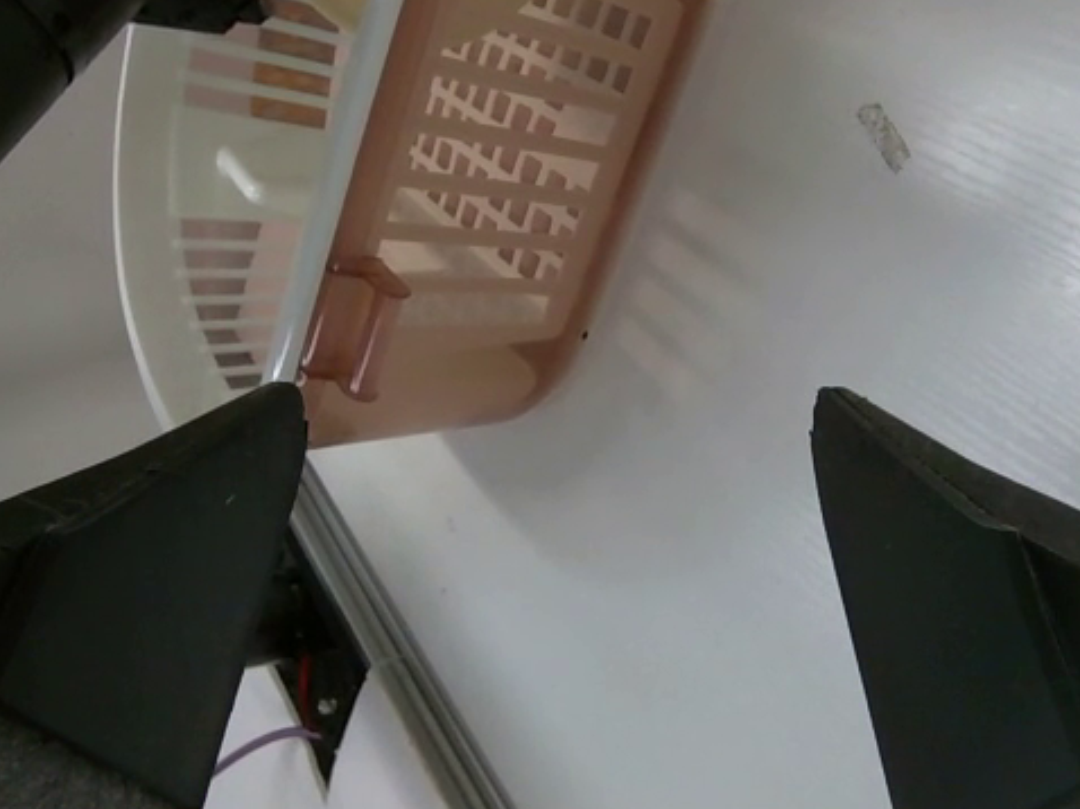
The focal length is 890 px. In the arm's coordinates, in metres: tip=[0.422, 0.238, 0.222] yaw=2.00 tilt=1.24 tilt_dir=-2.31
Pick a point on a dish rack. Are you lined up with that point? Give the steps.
Dish rack: pixel (376, 215)
Going straight down, the gripper lands at: (1048, 426)
Offset right in the image ~ -0.169 m
Offset up in the image ~ 0.076 m
Image right, in the arm's axes = (cos(yaw), sin(yaw)) = (cos(2.00), sin(2.00)) = (-0.416, 0.909)
Image up, in the arm's axes = (-sin(yaw), cos(yaw)) = (-0.909, -0.416)
Move = offset right * image right + offset up * image up = -0.169 * (-0.416, 0.909) + 0.076 * (-0.909, -0.416) = (0.001, -0.185) m
New position = tip + move = (0.422, 0.238) + (0.001, -0.185) = (0.423, 0.053) m
Length of the move = sqrt(0.001**2 + (-0.185)**2) = 0.185 m
Lined up (within 0.02 m)? 0.185 >= 0.02, so no
